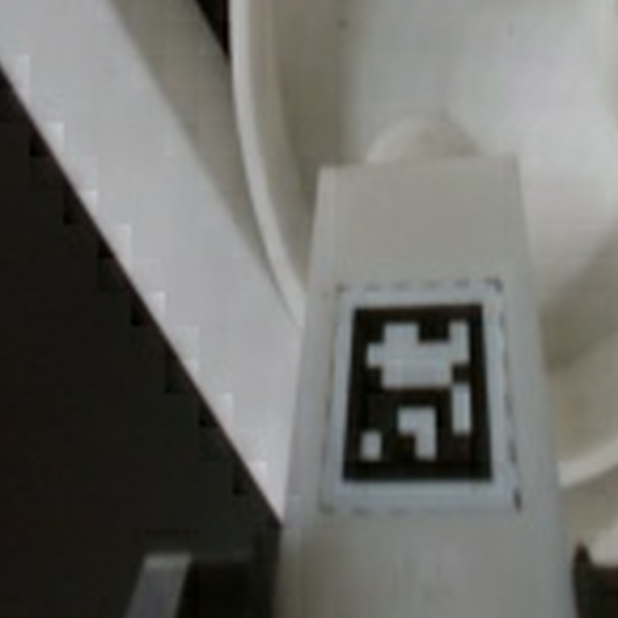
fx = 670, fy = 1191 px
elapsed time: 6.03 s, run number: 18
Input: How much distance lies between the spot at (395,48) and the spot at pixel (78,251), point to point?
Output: 3.2 inches
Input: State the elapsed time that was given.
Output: 6.03 s
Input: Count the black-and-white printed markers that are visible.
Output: There is one printed marker.
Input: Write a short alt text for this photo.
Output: Blurry close-up of a white part with a black-and-white square marker on it, near a curved white object and a dark area.
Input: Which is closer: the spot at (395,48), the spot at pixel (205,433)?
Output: the spot at (395,48)
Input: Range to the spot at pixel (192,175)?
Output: 5.0 inches
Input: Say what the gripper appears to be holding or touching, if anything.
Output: It appears to have a pale, tapered white piece between its fingers.
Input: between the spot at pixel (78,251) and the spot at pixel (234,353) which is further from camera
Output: the spot at pixel (78,251)
